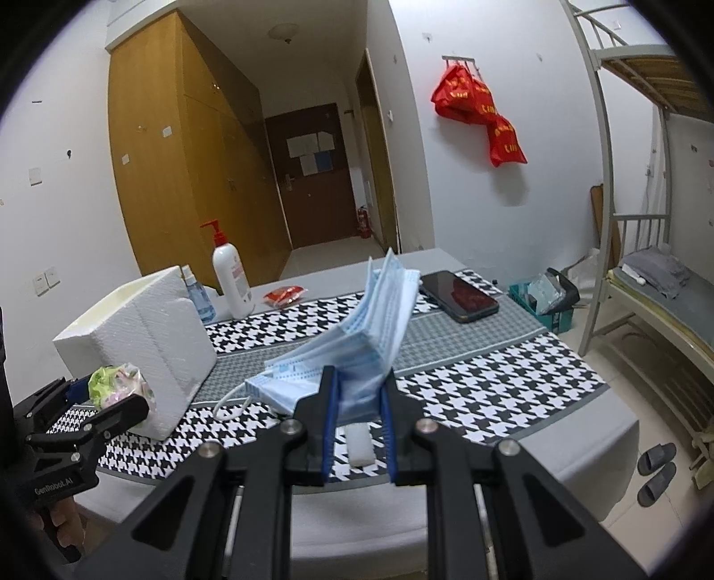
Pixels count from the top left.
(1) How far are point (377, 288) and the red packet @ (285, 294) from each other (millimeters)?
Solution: About 420 mm
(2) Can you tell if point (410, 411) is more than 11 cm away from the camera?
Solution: No
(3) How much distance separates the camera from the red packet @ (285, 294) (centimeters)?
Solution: About 51 cm
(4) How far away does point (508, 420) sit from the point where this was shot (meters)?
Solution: About 0.21 m
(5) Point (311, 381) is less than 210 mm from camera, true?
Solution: Yes
